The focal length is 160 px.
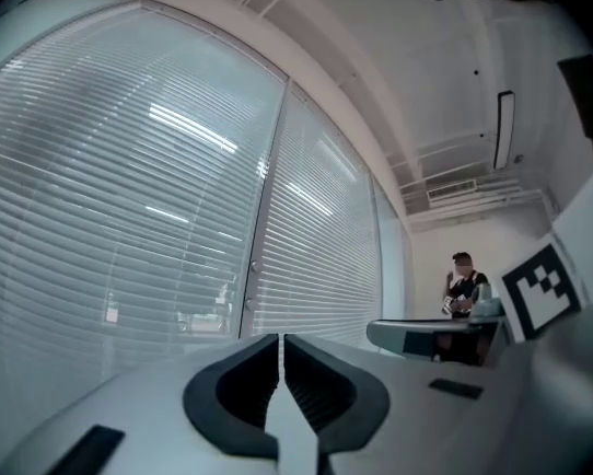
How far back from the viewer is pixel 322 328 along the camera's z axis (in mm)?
629

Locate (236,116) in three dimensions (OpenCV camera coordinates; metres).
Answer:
(-0.212, -0.458, 0.523)

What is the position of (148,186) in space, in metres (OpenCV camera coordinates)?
(-0.344, -0.128, 0.296)

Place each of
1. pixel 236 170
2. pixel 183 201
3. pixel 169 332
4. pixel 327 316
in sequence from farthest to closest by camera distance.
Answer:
pixel 327 316 > pixel 236 170 > pixel 183 201 > pixel 169 332

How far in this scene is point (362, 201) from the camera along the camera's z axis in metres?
1.29

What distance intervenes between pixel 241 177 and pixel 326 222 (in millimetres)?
466

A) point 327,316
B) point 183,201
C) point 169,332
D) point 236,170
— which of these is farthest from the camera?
point 327,316

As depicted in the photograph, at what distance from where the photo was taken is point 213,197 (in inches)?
16.45

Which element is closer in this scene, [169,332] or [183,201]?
[169,332]

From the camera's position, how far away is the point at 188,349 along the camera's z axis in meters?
0.28

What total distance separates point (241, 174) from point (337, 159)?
0.85m

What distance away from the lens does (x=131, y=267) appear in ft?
0.80

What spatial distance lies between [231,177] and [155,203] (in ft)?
0.75

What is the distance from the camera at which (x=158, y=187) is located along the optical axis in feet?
1.03

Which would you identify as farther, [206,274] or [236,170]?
[236,170]

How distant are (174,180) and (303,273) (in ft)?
1.68

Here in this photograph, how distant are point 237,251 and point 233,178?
22.4 centimetres

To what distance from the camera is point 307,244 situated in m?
0.67

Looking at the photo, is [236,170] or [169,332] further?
[236,170]

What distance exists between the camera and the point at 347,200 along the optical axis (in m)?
1.06

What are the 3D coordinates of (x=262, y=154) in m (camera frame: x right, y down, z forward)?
(-0.123, -0.310, 0.576)

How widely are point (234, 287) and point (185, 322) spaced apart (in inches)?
5.96

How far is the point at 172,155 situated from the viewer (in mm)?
345
